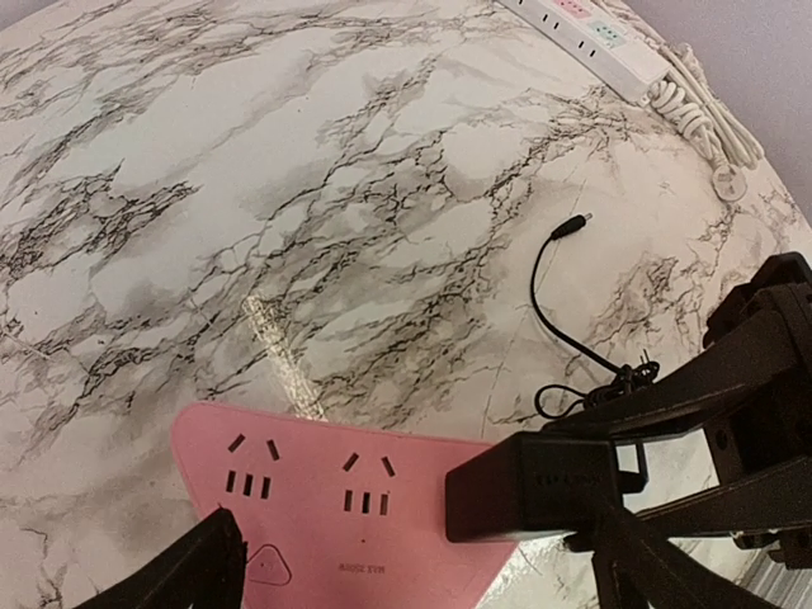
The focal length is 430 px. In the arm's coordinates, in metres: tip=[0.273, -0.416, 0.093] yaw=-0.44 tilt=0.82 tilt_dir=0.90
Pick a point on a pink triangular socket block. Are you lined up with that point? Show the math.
Pink triangular socket block: at (336, 506)
Where the gripper would land, going straight down: (386, 516)
Offset right in the picture ≈ -0.017 m
Offset up in the picture ≈ 0.003 m
Picture right, in the arm's axes = (cos(yaw), sin(yaw)) = (cos(-0.44), sin(-0.44)) = (0.905, -0.426)
Picture up, in the arm's axes = (-sin(yaw), cos(yaw)) = (0.426, 0.905)
Move = offset right × picture right + offset up × picture up = -0.017 × (0.905, -0.426) + 0.003 × (0.426, 0.905) = (-0.014, 0.010) m
Target = tip + move = (0.273, -0.416) + (-0.014, 0.010) = (0.259, -0.406) m
Length of the move = √((-0.014)² + 0.010²) = 0.017 m
Lined up (within 0.02 m)? 0.017 < 0.02, so yes
